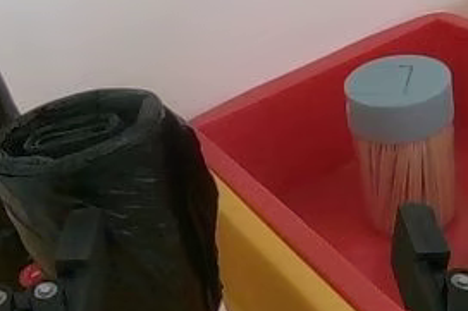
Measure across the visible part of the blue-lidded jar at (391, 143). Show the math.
Actual size ≈ 4.4 cm
Endpoints: (355, 146), (453, 138)
Size in pixels = √((453 - 355)² + (146 - 138)²) = 98 px
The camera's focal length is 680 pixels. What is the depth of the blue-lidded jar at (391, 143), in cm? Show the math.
Distance from the camera = focal length × actual size / size in pixels = 680 × 4.4 / 98 = 30.5 cm
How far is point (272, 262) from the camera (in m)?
0.249
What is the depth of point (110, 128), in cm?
17.2
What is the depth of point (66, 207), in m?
0.162
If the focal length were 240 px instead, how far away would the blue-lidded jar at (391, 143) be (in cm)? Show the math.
Distance from the camera = focal length × actual size / size in pixels = 240 × 4.4 / 98 = 10.8 cm
